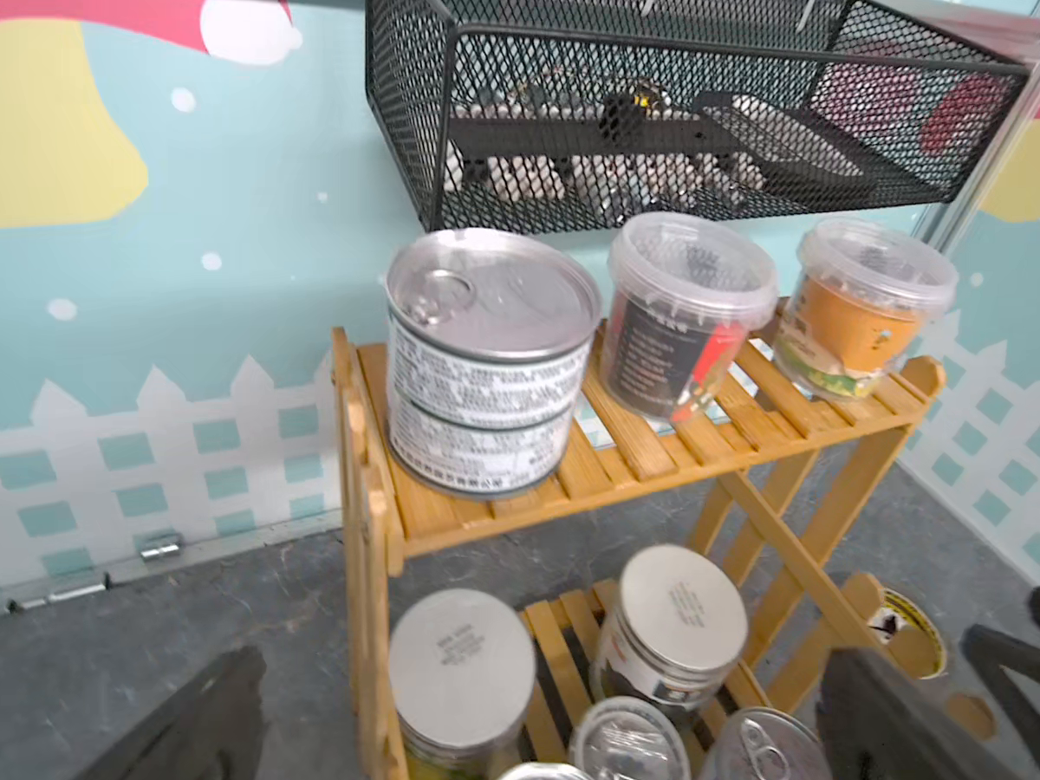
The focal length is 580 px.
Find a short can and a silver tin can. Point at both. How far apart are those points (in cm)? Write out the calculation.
Short can: pixel (674, 628), depth: about 36.1 cm
Silver tin can: pixel (495, 307), depth: about 19.1 cm
Gap in the image plane: about 20.0 cm
Depth gap = 36.1 - 19.1 = 17.0 cm
Straight-line distance = sqrt(gap in the image plane^2 + depth gap^2) = sqrt(20.0^2 + 17.0^2) = 26.2 cm
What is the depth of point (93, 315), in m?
0.371
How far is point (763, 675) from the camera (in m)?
0.476
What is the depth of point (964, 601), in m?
0.570
